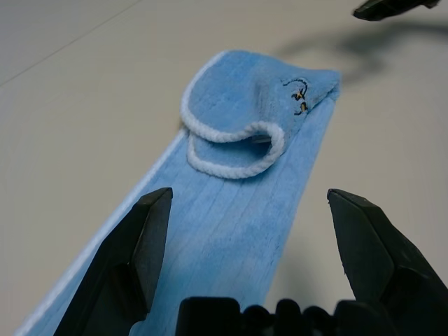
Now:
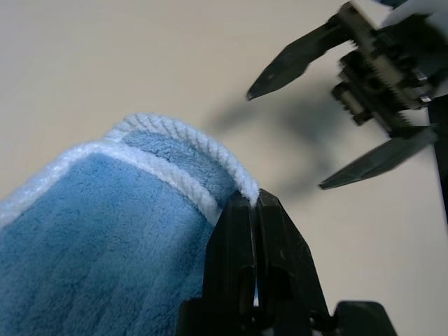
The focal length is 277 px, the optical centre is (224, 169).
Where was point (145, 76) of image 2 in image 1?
[254, 38]
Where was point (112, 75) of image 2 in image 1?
[233, 41]
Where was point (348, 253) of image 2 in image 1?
[438, 111]
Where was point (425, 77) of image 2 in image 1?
out of view
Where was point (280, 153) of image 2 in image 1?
[364, 62]
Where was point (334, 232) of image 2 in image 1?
[422, 100]
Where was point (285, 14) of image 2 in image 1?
out of view
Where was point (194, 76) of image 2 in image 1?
[288, 33]
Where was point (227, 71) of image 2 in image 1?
[313, 26]
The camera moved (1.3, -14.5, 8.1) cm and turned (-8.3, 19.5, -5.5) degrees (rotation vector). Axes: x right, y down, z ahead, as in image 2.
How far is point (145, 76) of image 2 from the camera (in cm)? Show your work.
In image 1: (254, 38)
Lens distortion: small
Corrected for the turn = (254, 38) rotated by (8.3, -19.5, 5.5) degrees = (173, -18)
Shift in y = -18 - 76 = -94 px
Pixels from centre = -18 - 169 = -187 px
Depth = (focal length × move down - pixels from centre × move ahead) / shift = (277 × (-14.5) - (-187) × 8.1) / (-94) = (-4016.5 - (-1514.7)) / (-94) = -2501.8 / (-94) = 26.6 cm
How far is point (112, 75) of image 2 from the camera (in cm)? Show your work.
In image 1: (233, 41)
Lens distortion: small
Corrected for the turn = (233, 41) rotated by (8.3, -19.5, 5.5) degrees = (149, -22)
Shift in y = -22 - 75 = -97 px
Pixels from centre = -22 - 169 = -191 px
Depth = (focal length × move down - pixels from centre × move ahead) / shift = (277 × (-14.5) - (-191) × 8.1) / (-97) = (-4016.5 - (-1547.1)) / (-97) = -2469.4 / (-97) = 25.5 cm
